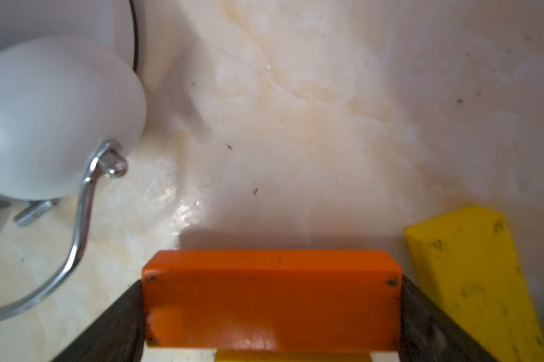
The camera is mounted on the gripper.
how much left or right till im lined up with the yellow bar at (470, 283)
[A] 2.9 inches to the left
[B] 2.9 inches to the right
B
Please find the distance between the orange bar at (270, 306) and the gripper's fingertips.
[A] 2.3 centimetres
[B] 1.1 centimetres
B
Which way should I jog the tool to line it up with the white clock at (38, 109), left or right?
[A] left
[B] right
A
